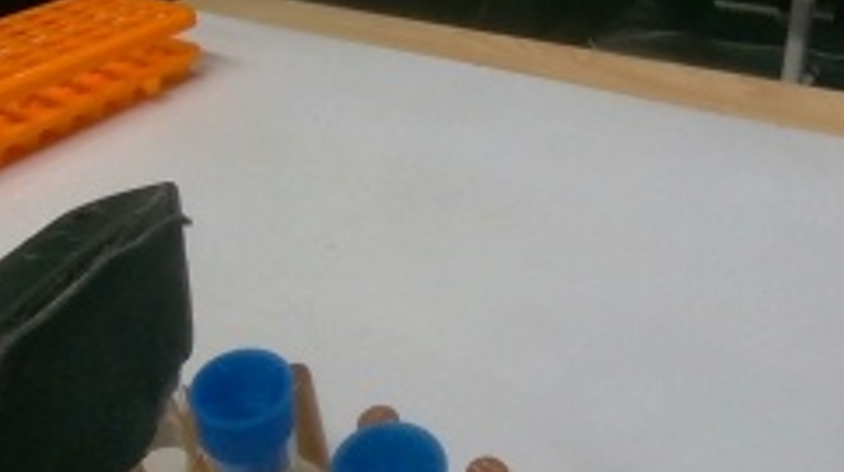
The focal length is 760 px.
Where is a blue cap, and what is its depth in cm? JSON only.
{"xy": [243, 382], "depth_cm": 12.5}
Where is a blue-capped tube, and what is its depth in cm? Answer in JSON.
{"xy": [386, 470], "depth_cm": 10.8}
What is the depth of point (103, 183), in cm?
42.3
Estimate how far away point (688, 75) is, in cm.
52.8
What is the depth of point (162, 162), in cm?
43.9
